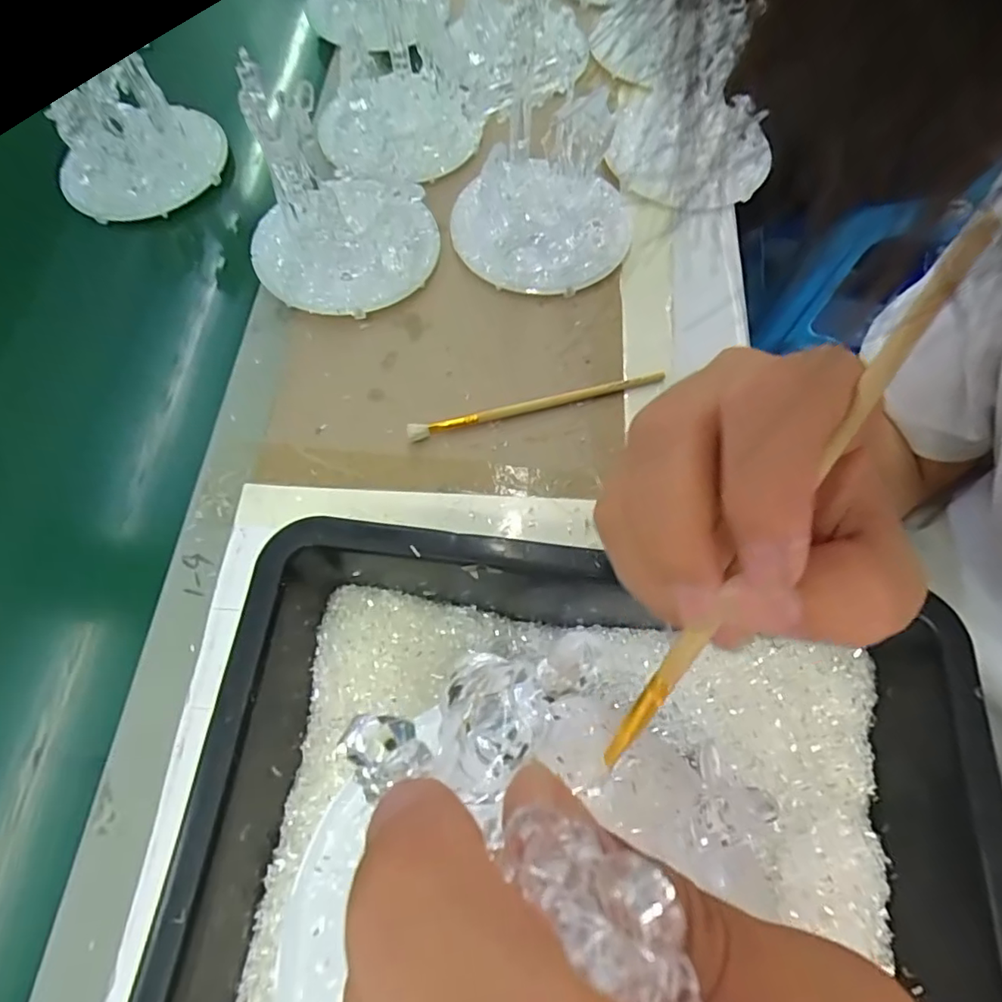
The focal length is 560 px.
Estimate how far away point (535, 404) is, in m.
0.349
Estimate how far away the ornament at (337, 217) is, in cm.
36.4
